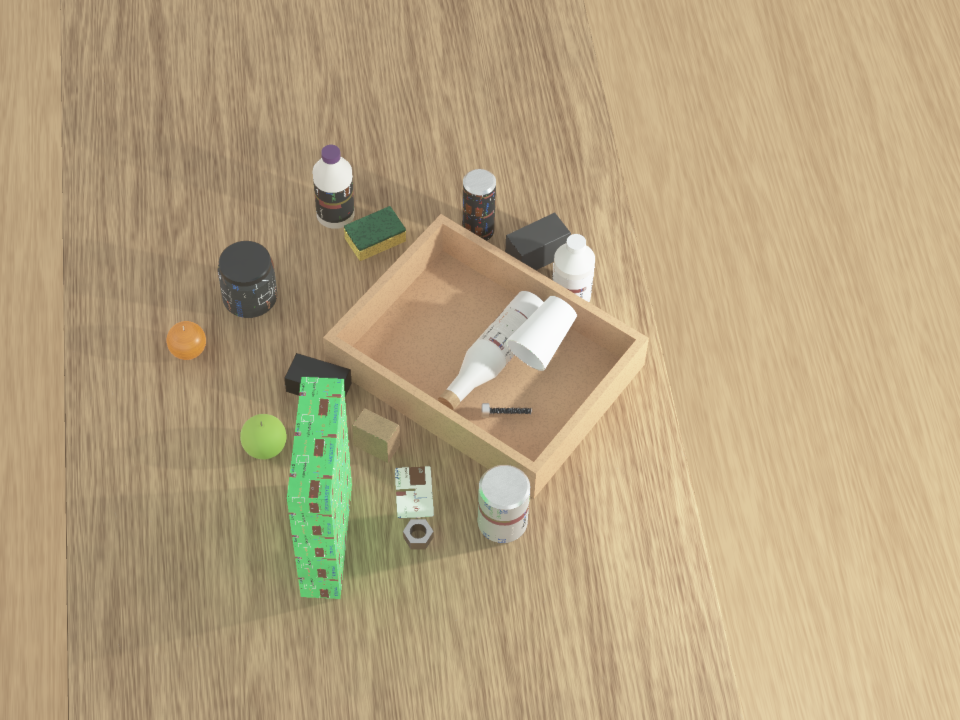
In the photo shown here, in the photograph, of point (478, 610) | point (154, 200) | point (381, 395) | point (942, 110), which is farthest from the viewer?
point (942, 110)

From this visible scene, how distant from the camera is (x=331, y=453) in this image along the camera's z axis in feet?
8.050

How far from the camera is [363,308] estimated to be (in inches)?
112.45

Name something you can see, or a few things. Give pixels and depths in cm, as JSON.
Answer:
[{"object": "bottle", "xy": [575, 266], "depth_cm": 286.0}]

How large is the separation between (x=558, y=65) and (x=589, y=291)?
0.514m

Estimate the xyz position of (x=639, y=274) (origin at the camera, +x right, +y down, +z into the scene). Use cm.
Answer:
(25.9, -13.9, 299.0)

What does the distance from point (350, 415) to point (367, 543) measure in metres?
0.223

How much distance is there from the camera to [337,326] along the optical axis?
9.293 ft

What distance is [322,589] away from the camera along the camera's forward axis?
2.637 meters

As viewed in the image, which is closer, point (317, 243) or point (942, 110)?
point (317, 243)

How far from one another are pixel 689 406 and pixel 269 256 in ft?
4.309

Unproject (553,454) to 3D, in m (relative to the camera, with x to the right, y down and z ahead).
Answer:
(0.109, 0.140, 2.720)

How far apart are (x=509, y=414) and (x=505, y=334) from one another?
0.406ft

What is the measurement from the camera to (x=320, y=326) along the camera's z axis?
2.923 meters

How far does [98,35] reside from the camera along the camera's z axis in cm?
325.7

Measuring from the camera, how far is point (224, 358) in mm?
2886

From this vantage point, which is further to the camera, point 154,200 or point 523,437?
point 154,200

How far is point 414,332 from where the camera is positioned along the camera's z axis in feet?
9.567
